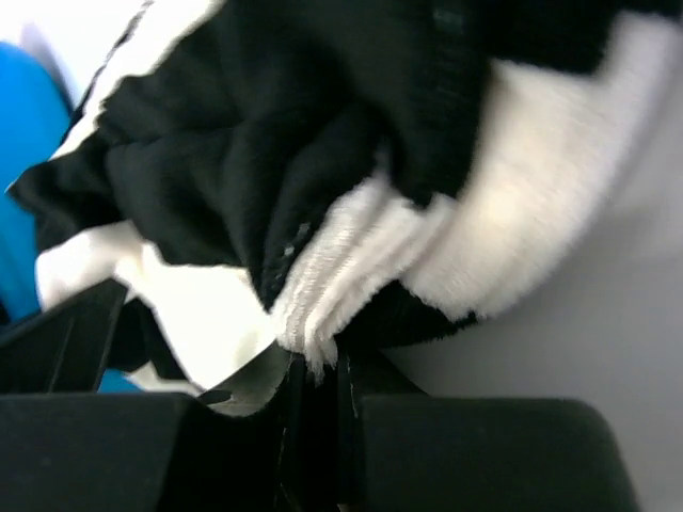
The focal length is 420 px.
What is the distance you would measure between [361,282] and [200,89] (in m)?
0.096

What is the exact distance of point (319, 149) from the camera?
0.099 meters

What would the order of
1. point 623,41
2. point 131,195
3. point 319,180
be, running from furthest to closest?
1. point 131,195
2. point 319,180
3. point 623,41

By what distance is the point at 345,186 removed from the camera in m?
0.095

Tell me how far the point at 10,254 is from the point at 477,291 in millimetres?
367

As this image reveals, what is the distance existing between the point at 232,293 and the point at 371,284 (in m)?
0.088

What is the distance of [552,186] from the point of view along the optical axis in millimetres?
86

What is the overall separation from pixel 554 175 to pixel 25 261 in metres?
0.383

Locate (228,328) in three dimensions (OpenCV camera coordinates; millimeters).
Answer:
(-48, 29, 176)

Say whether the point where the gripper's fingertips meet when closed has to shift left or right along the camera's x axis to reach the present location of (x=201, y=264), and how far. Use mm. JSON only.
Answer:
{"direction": "left", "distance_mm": 54}

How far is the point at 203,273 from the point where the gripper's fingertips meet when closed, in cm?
6.6

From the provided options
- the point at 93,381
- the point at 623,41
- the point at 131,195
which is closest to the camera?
the point at 623,41

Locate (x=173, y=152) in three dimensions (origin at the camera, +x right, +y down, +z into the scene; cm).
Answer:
(-6.3, -4.0, 15.5)

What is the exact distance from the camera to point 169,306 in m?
0.206

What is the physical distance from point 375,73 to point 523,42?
0.031 meters

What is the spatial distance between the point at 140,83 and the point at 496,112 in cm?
14.9

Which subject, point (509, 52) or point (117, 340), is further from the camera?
point (117, 340)

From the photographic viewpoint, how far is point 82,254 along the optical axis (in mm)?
231

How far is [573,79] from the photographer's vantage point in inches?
3.13

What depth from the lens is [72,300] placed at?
23.8 cm

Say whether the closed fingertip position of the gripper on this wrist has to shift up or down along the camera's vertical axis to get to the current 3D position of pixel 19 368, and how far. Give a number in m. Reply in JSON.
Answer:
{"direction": "down", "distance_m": 0.039}

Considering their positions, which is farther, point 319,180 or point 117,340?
point 117,340

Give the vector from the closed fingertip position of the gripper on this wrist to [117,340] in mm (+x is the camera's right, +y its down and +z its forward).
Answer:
(-130, 30, 101)

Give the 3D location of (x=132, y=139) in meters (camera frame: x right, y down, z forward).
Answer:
(-0.096, -0.055, 0.191)

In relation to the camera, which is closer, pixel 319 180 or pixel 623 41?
pixel 623 41

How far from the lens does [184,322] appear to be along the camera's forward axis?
0.651ft

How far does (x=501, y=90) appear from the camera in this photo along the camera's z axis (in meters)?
0.086
